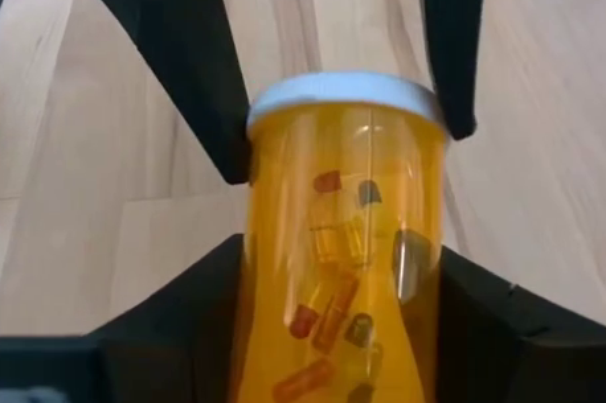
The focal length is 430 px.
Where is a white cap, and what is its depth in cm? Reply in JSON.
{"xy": [353, 86], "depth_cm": 7.7}
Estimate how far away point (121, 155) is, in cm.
19.6
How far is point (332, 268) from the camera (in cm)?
7.4
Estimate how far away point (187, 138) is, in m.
0.199
